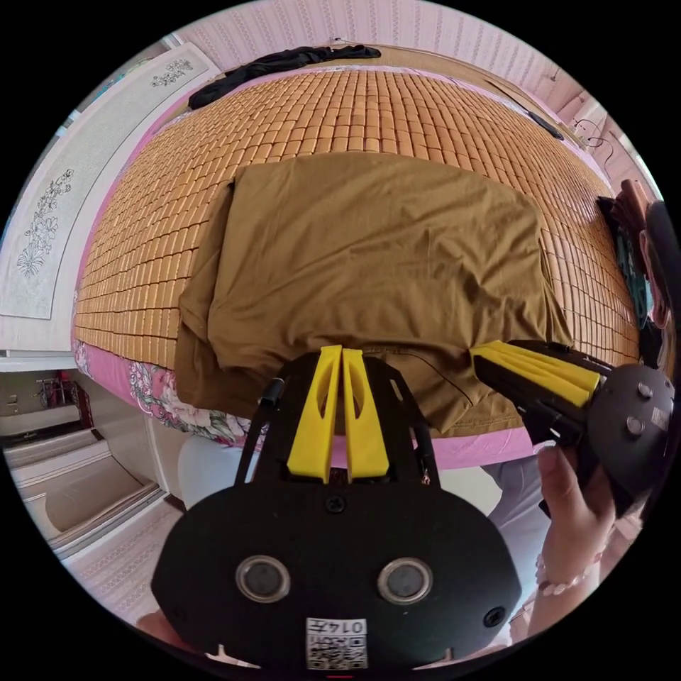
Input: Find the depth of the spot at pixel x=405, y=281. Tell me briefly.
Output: Its depth is about 19cm.
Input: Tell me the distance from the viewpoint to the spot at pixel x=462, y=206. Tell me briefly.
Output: About 18cm from the camera.
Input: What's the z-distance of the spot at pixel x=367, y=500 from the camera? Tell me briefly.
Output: The spot at pixel x=367, y=500 sits about 5cm away.
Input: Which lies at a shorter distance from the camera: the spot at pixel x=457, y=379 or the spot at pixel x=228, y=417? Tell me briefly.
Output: The spot at pixel x=457, y=379, I think.
